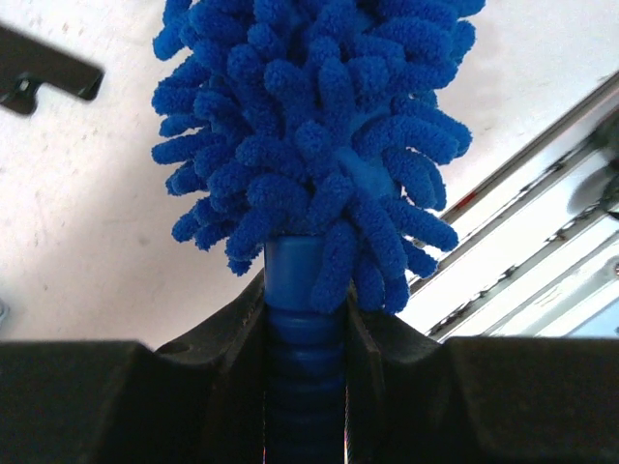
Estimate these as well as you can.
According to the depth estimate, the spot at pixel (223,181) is 9.9 centimetres from the camera.
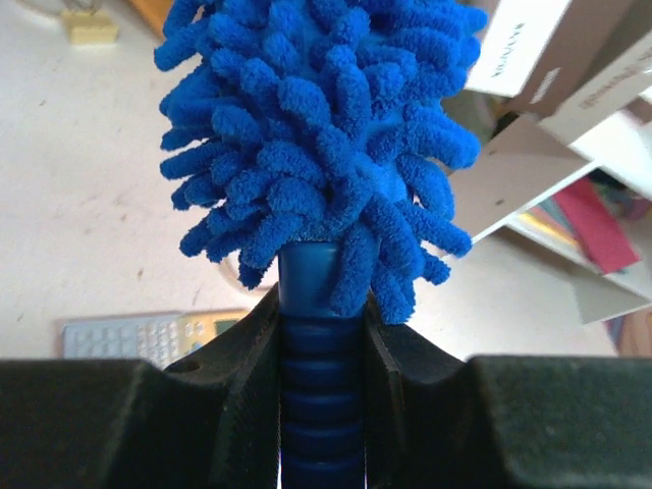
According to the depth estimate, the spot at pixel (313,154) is 9.6 centimetres from the camera.
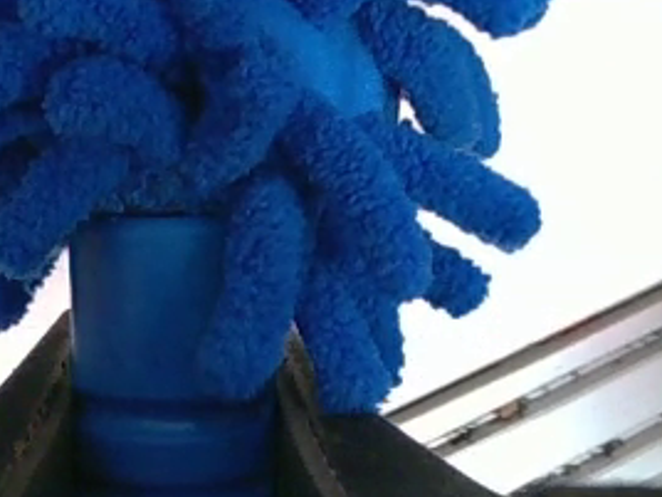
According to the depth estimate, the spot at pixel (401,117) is 11.6 centimetres from the camera.
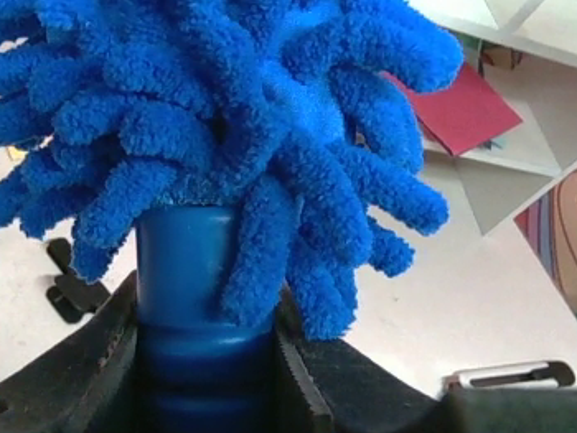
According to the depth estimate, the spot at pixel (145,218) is 10.4 centimetres from the camera.
